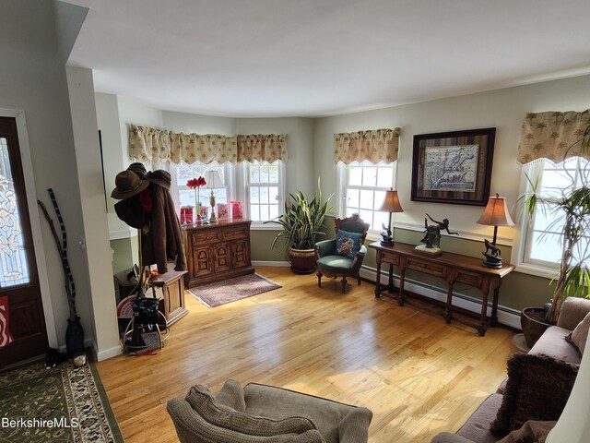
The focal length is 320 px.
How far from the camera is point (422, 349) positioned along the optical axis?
2.91m

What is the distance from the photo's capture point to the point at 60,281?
2.79 m

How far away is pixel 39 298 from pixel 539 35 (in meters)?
4.13

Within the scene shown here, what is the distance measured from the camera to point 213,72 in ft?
8.63

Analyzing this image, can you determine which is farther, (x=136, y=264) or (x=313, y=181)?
(x=313, y=181)

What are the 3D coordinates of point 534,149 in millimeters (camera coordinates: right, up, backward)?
(2204, 658, -2928)

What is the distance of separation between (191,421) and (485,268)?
3010 millimetres

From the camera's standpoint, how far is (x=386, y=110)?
13.7ft

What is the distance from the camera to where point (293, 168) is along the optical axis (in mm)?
5113

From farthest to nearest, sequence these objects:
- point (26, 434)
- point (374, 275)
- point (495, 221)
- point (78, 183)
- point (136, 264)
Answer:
point (374, 275), point (136, 264), point (495, 221), point (78, 183), point (26, 434)

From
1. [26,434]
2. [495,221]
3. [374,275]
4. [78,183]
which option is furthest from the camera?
[374,275]

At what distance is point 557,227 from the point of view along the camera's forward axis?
295cm

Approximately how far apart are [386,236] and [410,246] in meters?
0.31

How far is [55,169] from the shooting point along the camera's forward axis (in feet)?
8.77

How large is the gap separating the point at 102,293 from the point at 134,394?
34.3 inches

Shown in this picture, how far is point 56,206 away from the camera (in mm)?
2672

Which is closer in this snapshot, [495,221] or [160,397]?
[160,397]

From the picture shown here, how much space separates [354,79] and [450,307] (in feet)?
8.24

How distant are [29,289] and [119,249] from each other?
3.36ft

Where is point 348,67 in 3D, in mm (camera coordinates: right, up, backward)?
(428, 1218, -2521)

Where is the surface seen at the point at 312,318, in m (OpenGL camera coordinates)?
(0.19, -1.07, -3.49)

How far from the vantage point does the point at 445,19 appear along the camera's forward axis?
171cm
